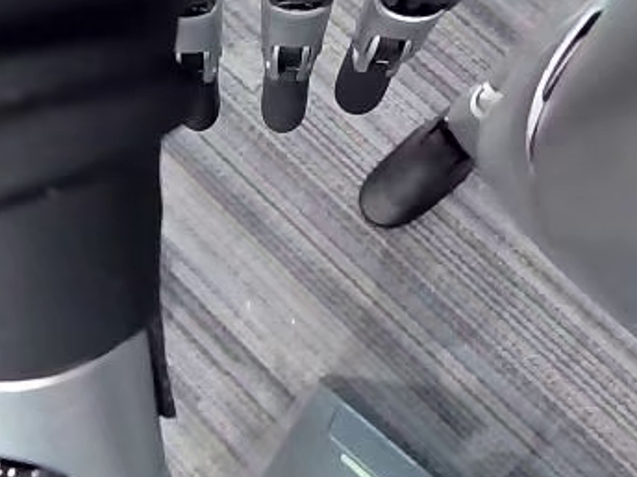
camera-to-spot at x=186, y=281 distance - 63.9 cm
farther item, the spot at x=358, y=270 vs the spot at x=17, y=261 - The spot at x=358, y=270
camera depth of the spot at x=413, y=392 - 61.6 cm
the spot at x=358, y=270 to the spot at x=612, y=461 dist - 29.6 cm
depth to the spot at x=612, y=461 - 60.1 cm
camera depth of the spot at x=215, y=330 - 63.6 cm
